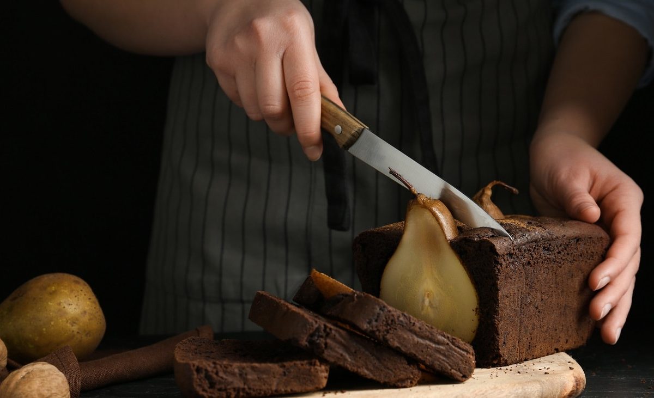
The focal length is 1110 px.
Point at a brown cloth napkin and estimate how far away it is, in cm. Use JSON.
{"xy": [120, 362], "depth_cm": 75.2}
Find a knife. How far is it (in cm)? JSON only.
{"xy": [401, 164], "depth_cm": 75.7}
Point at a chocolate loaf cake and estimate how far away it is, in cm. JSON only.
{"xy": [512, 283], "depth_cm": 73.9}
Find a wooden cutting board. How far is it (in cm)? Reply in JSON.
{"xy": [480, 384], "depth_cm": 69.3}
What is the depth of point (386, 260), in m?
0.779
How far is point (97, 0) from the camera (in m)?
0.925
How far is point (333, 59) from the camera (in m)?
0.923
